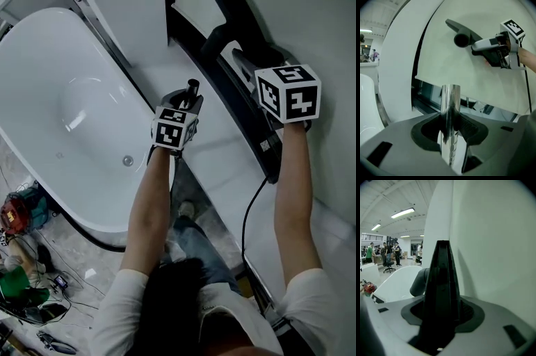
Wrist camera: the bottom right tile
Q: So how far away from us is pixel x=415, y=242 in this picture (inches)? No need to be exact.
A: 208 inches
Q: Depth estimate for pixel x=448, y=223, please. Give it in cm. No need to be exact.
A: 33 centimetres
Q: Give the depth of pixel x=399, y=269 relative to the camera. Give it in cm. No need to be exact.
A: 81 centimetres
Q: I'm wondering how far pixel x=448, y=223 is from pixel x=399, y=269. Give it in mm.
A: 1165 millimetres
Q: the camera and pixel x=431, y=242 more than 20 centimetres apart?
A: yes
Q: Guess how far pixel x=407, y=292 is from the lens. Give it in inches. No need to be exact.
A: 33 inches
